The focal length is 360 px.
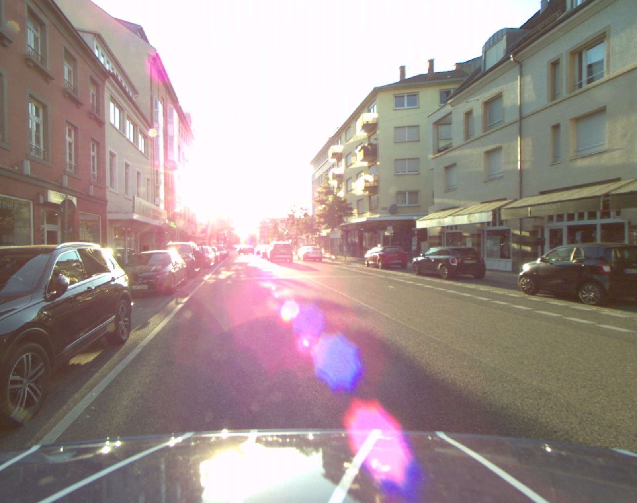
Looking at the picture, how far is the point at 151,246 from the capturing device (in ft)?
81.2

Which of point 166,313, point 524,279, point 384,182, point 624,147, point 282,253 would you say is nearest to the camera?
point 166,313

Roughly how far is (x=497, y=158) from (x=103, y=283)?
21.2 metres

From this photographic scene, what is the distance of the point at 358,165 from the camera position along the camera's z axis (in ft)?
139

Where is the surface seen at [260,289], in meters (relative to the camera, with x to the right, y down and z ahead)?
(-2.20, 1.36, 12.97)

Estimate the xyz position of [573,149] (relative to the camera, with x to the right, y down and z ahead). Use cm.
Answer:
(997, -413, 1677)

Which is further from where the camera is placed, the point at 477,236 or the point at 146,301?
the point at 477,236

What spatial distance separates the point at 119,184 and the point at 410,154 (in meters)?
26.8

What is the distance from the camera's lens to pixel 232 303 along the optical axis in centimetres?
990

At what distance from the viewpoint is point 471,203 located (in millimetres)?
23039

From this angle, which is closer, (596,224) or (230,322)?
(230,322)

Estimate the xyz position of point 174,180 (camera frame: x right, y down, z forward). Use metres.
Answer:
(-14.27, -6.87, 33.27)

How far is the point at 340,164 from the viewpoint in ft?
163

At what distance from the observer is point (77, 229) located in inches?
507

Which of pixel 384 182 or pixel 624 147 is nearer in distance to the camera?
pixel 624 147

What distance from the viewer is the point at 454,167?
2508cm

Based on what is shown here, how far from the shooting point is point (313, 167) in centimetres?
6723

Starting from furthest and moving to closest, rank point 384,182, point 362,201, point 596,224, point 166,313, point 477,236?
point 362,201
point 384,182
point 477,236
point 596,224
point 166,313

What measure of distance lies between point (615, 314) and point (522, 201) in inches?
412

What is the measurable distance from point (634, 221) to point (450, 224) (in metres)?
8.72

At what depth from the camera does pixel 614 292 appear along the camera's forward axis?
10017 mm

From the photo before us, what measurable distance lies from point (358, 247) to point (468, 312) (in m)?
34.4

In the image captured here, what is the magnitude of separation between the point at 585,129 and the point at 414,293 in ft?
34.0
